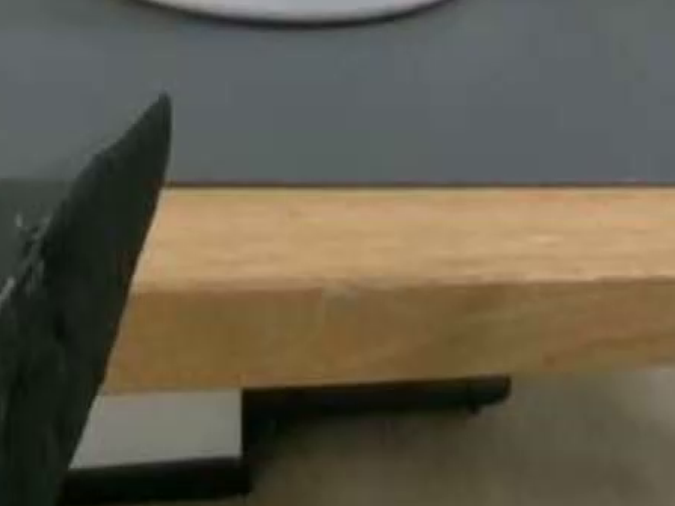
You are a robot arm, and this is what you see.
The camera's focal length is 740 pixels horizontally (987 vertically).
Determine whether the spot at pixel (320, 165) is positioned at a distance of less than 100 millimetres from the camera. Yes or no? no
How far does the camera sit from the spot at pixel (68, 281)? 98 millimetres
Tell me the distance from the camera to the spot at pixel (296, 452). 1209 millimetres
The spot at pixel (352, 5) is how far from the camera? 274 millimetres
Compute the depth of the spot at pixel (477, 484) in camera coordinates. 1183 millimetres
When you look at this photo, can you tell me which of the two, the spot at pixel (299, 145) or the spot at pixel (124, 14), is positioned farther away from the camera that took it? the spot at pixel (124, 14)
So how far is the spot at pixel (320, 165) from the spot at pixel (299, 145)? 11 millimetres
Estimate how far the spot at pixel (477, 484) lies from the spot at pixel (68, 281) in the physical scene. 1147 millimetres
